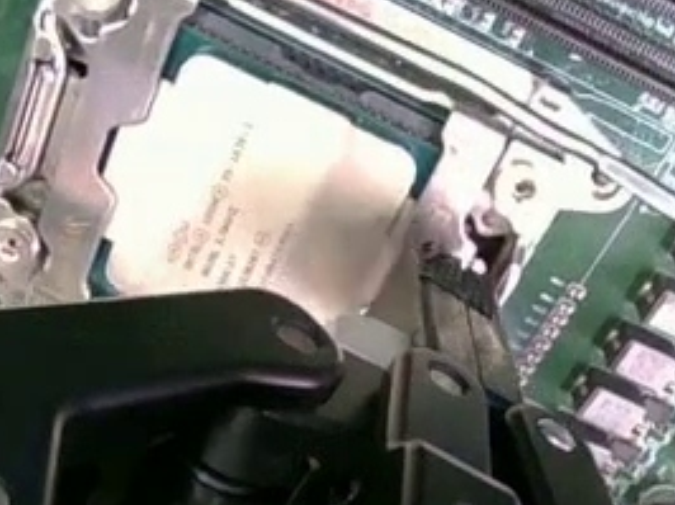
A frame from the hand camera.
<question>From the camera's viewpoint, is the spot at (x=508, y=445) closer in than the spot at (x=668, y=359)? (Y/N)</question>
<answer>Y</answer>
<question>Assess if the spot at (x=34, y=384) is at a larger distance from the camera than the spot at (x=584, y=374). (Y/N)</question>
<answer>N</answer>
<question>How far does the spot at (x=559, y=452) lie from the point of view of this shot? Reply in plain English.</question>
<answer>121 mm or so.</answer>
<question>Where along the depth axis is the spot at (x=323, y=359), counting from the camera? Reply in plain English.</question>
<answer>113 mm or so.</answer>
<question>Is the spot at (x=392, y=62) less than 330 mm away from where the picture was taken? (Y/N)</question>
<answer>Y</answer>
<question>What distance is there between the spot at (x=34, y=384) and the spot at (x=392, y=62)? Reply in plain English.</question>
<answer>About 85 mm apart.</answer>
